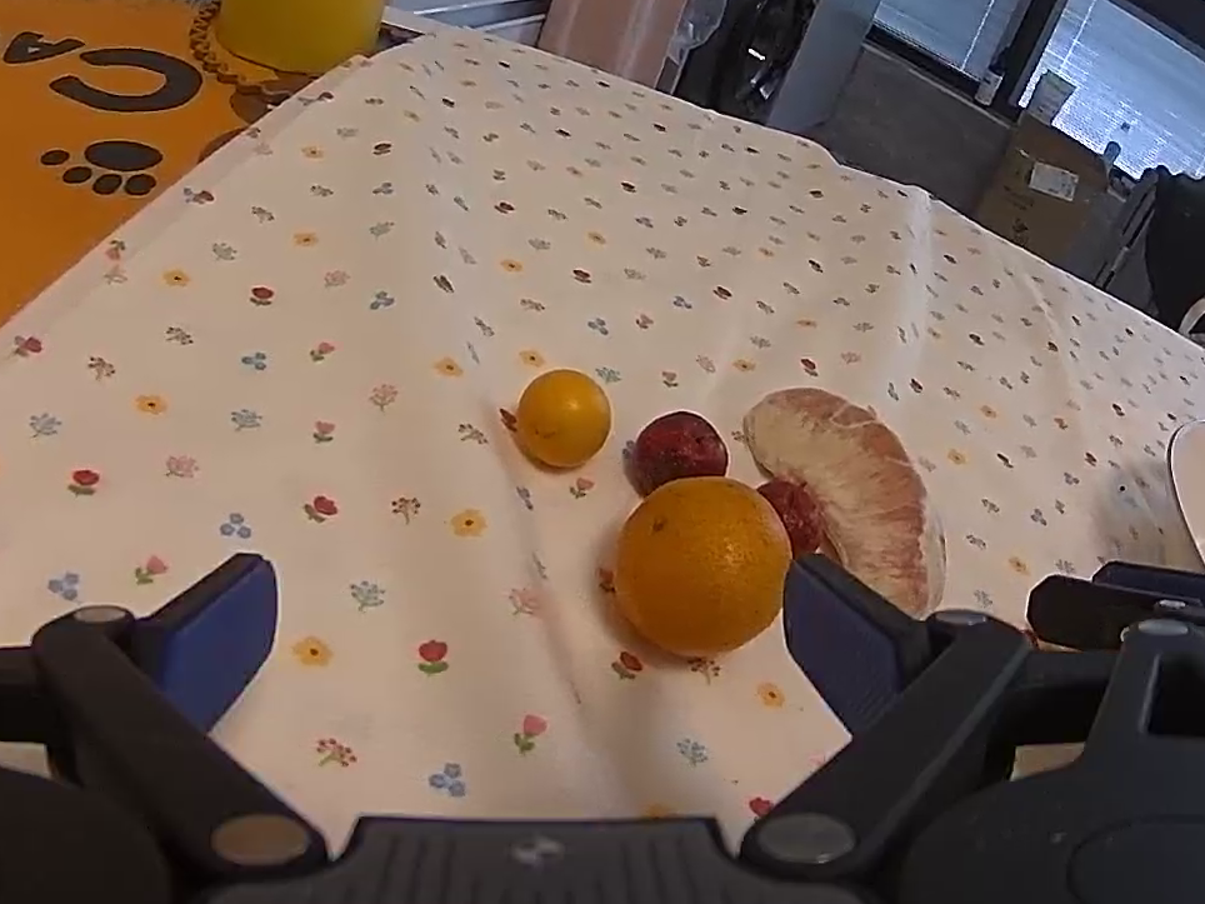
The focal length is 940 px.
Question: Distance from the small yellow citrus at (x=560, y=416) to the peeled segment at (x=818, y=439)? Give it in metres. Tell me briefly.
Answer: About 0.085 meters apart.

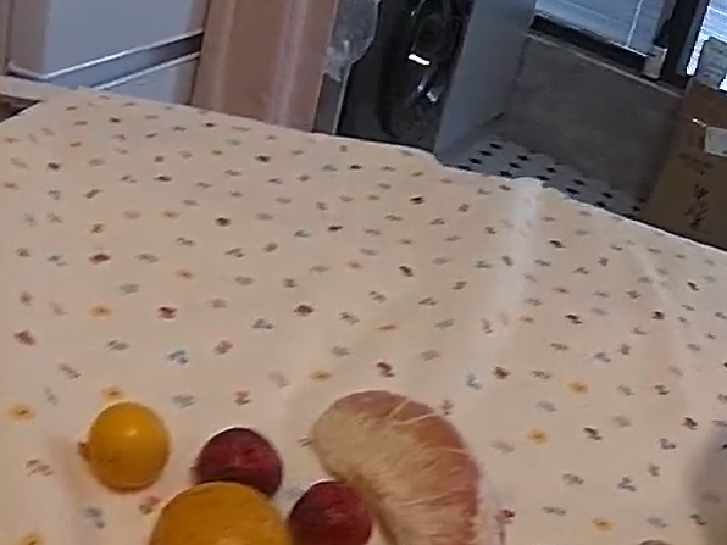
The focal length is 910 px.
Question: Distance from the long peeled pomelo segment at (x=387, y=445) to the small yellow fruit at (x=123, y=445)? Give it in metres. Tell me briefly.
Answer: About 0.086 meters apart.

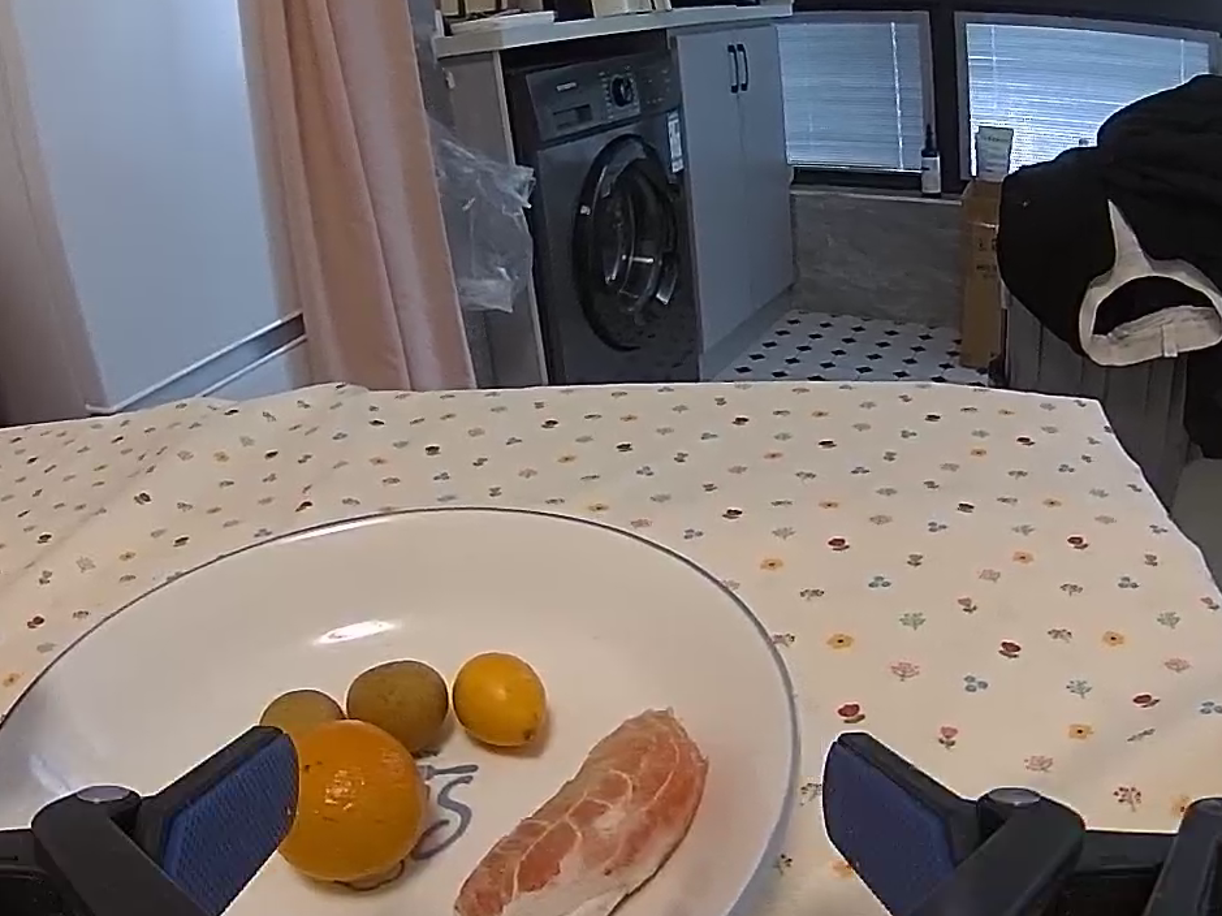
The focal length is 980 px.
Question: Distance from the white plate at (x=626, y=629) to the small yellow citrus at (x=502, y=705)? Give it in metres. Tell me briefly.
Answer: About 0.042 meters apart.

